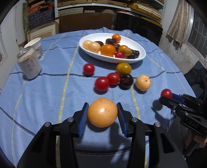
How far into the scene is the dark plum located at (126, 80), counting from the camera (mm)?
Roughly 165 millimetres.

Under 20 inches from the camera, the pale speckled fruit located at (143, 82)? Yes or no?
Yes.

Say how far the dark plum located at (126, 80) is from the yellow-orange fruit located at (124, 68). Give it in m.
Roughly 0.034 metres.

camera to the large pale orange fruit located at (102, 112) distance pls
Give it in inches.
Roughly 3.7 inches.

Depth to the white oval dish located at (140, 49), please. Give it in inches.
Roughly 11.1 inches.

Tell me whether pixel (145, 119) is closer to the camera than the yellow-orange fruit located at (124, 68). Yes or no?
Yes.

